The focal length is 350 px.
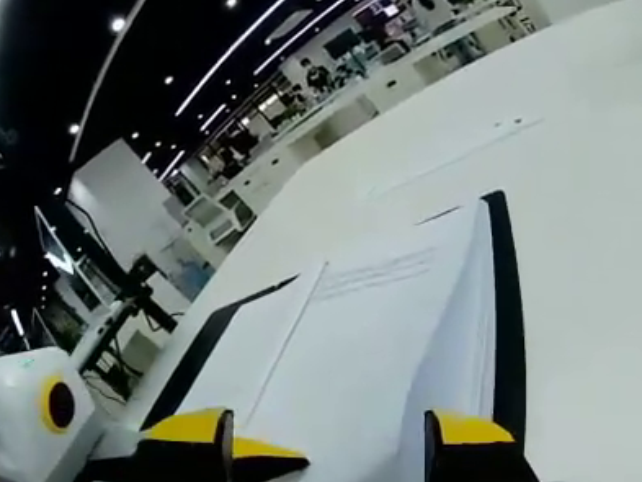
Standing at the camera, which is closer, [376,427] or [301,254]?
[376,427]

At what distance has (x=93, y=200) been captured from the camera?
3.873 metres

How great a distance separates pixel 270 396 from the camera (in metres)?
0.256

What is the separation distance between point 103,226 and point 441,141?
451.0 cm

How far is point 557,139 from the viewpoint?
0.271m

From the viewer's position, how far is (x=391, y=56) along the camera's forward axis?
338.9 cm

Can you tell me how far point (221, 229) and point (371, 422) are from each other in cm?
339.2

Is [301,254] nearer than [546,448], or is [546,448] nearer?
[546,448]

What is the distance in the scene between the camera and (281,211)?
82.1 centimetres

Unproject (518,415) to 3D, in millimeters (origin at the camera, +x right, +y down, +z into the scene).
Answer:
(92, 79, 125)

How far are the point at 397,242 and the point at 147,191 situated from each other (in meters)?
4.836

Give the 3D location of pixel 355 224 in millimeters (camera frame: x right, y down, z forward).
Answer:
(44, -21, 448)

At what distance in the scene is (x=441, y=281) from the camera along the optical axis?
0.751 ft

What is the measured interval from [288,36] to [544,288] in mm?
6440

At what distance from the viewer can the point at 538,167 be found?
10.35 inches

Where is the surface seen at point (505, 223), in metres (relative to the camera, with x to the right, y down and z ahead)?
(0.142, -0.016, 0.240)

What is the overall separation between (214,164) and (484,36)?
4395 millimetres

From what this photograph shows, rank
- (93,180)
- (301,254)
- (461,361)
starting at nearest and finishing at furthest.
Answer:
(461,361), (301,254), (93,180)

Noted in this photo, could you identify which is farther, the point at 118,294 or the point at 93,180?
the point at 93,180

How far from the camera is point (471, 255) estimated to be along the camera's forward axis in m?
0.230

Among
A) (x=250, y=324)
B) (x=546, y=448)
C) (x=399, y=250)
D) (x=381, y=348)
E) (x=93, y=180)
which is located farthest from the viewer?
(x=93, y=180)

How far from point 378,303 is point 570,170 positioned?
19.8 cm

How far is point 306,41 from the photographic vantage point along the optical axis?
5.443 m
